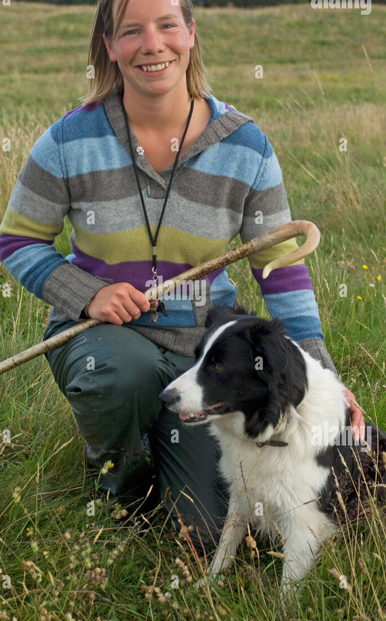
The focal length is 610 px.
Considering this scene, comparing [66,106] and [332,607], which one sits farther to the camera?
[66,106]

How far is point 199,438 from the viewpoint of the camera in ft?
9.57

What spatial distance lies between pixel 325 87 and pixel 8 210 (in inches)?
533

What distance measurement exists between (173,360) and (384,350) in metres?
1.44

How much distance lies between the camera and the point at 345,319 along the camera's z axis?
12.8ft

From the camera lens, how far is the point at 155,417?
269 cm

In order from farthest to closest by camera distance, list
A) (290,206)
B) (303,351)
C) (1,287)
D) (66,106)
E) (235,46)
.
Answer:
(235,46) → (66,106) → (290,206) → (1,287) → (303,351)

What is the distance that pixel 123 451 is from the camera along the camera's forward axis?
106 inches

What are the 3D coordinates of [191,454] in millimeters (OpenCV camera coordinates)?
(-7, 678, 2873)

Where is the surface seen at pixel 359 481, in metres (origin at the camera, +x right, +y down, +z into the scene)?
(0.65, 0.67, 2.40)

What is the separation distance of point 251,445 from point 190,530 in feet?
1.41

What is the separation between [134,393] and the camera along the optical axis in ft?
8.32

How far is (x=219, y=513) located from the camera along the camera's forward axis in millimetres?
2858

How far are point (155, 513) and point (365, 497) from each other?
0.95 metres

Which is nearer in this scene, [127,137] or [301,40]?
[127,137]

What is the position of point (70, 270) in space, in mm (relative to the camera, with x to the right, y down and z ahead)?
(-536, -176, 2680)

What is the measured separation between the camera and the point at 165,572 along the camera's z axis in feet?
7.81

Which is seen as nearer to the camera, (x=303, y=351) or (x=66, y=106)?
(x=303, y=351)

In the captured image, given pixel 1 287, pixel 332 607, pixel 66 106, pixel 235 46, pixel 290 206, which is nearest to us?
pixel 332 607

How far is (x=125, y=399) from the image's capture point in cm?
253

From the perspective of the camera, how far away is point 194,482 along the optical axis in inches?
111

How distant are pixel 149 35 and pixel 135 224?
0.78m

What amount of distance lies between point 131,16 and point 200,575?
90.3 inches
